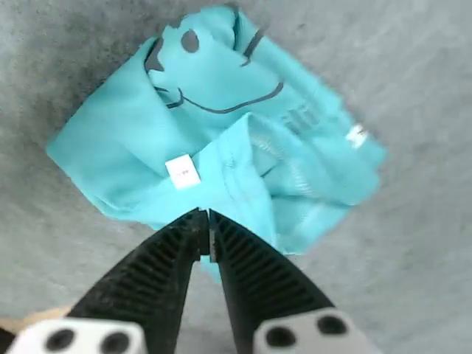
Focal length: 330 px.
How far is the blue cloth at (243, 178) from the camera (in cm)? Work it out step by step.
Physical size ≈ 16.8 cm
Edges: (128, 60), (309, 246)
Size in the image = √((309 - 128)² + (246 - 60)²) = 260 px
Depth = focal length · physical size / size in the image = 330 · 16.8 / 260 = 21.3 cm
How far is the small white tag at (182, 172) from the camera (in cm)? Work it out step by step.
Physical size ≈ 1.9 cm
Edges: (177, 158), (188, 185)
Size in the image = √((188 - 177)² + (185 - 158)²) = 29 px
Depth = focal length · physical size / size in the image = 330 · 1.9 / 29 = 21.6 cm
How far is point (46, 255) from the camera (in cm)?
24.5
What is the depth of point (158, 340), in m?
0.079
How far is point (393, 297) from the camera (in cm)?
26.4
